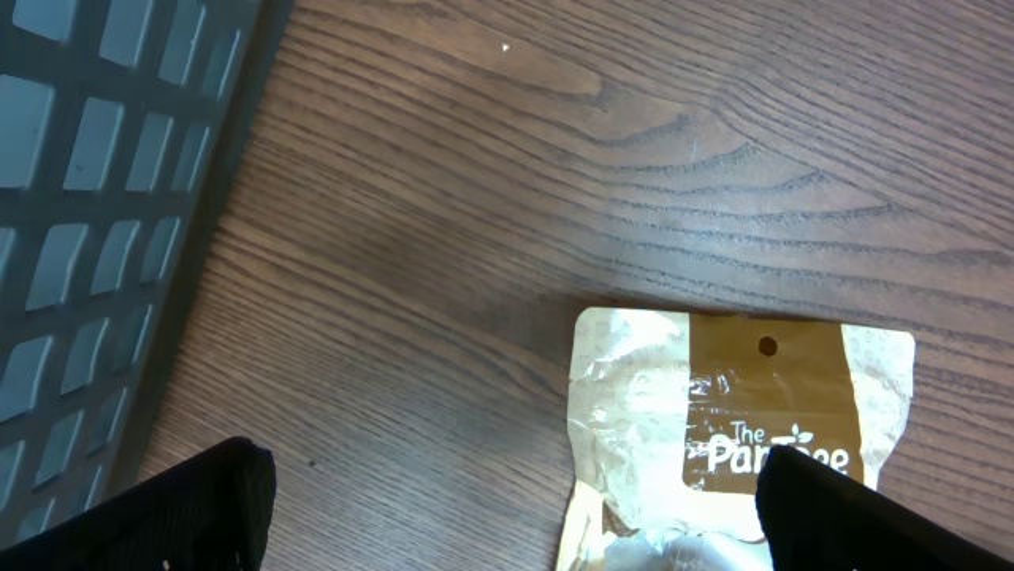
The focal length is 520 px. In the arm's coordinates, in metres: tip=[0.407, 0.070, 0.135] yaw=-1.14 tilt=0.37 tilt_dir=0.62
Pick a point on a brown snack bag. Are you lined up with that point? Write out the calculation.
Brown snack bag: at (702, 389)
Spot straight below the gripper: (529, 331)
Error right in the picture ≈ 0.066 m
Error up in the picture ≈ -0.012 m
Picture right, in the arm's axes = (cos(yaw), sin(yaw)) = (cos(-1.14), sin(-1.14)) = (0.418, -0.909)
Picture up, in the arm's axes = (-sin(yaw), cos(yaw)) = (0.909, 0.418)
Move = error right × picture right + error up × picture up = 0.066 × (0.418, -0.909) + (-0.012) × (0.909, 0.418) = (0.017, -0.065) m
Goal = tip + move = (0.407, 0.070) + (0.017, -0.065) = (0.424, 0.005) m
Length of the move = √(0.017² + (-0.065)²) = 0.067 m
Lined up (within 0.02 m)? 0.067 ≥ 0.02, so no
